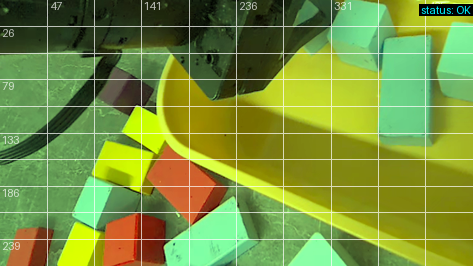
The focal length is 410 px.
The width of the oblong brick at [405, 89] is 2.9 cm.
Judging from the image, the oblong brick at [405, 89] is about 6.2 cm long.
